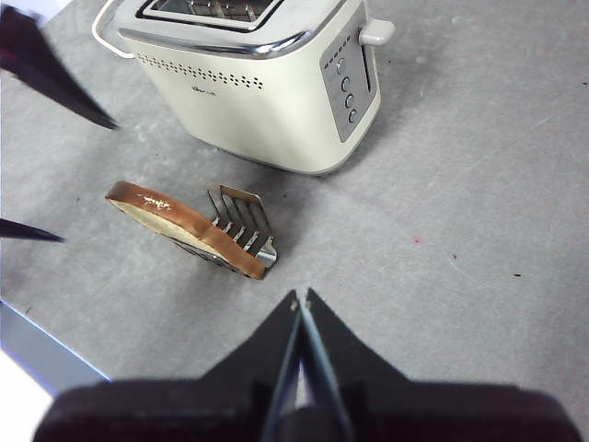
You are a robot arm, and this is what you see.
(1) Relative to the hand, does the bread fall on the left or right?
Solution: Left
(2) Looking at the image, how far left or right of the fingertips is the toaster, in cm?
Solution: Left 2.6 cm
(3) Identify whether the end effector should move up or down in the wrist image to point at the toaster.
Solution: Up
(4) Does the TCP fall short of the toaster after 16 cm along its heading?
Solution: Yes
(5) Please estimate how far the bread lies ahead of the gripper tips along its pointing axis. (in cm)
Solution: Roughly 17.6 cm
